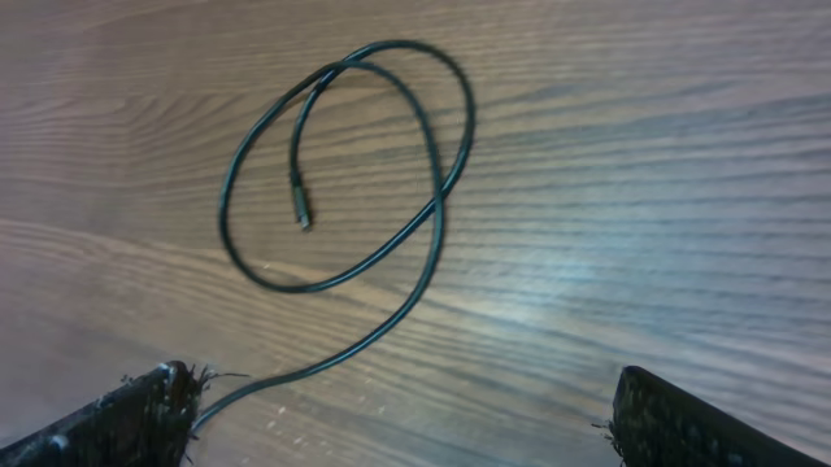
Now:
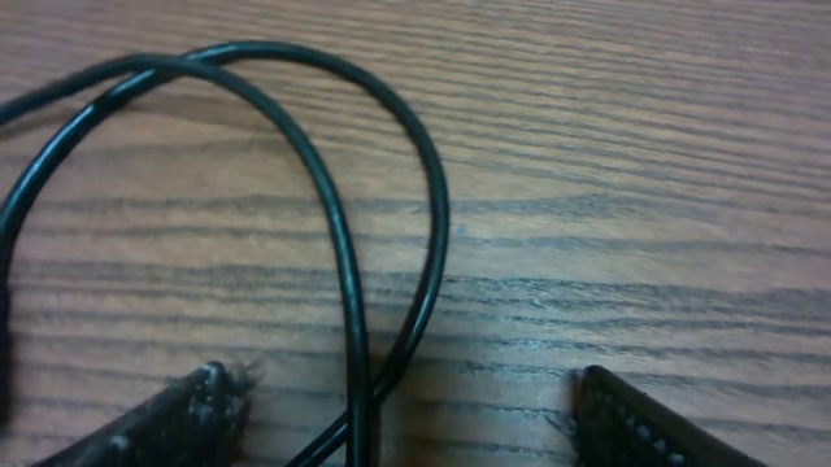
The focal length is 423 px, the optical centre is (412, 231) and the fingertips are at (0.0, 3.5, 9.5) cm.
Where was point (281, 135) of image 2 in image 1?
[395, 87]
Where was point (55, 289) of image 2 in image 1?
[316, 170]
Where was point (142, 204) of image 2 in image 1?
[342, 130]
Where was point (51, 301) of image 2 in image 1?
[316, 174]
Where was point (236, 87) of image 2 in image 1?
[373, 68]
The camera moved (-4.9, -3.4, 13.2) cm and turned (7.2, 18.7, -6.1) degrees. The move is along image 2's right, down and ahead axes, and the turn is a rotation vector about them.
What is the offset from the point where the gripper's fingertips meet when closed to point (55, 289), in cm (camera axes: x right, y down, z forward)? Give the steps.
Same point in image 1: (316, 170)
Lens distortion: small
Without the rotation = (316, 170) rotated by (-7.2, -18.7, 6.1) degrees = (161, 200)
Parallax in x = 161 − 55 = 106 px
Pixels from centre = 161 − 412 = -251 px
Depth = (focal length × move right − pixels from centre × move ahead) / parallax = (423 × (-4.9) − (-251) × 13.2) / 106 = (-2072.7 − (-3313.2)) / 106 = 1240.5 / 106 = 11.7 cm
Right of the camera = (x − centre x) × depth / focal length = (55 − 412) × 11.7 / 423 = -9.9 cm
Down from the camera = (y − centre y) × depth / focal length = (289 − 231) × 11.7 / 423 = 1.6 cm
Offset = (right, down, depth) − fingertips = (-9.9, 1.6, 11.7) − (0.0, 3.5, 9.5) = (-9.9, -1.9, 2.2) cm
Between the fingers? no
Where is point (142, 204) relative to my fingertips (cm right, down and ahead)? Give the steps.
Same point in image 1: (342, 130)
Lens distortion: small
Without the rotation = (342, 130) rotated by (-7.2, -18.7, 6.1) degrees = (200, 162)
Parallax in x = 200 − 142 = 58 px
Pixels from centre = 200 − 412 = -212 px
Depth = (focal length × move right − pixels from centre × move ahead) / parallax = (423 × (-4.9) − (-212) × 13.2) / 58 = (-2072.7 − (-2798.4)) / 58 = 725.7 / 58 = 12.5 cm
Right of the camera = (x − centre x) × depth / focal length = (142 − 412) × 12.5 / 423 = -8.0 cm
Down from the camera = (y − centre y) × depth / focal length = (204 − 231) × 12.5 / 423 = -0.8 cm
Offset = (right, down, depth) − fingertips = (-8.0, -0.8, 12.5) − (0.0, 3.5, 9.5) = (-8.0, -4.3, 3.0) cm
Between the fingers? no
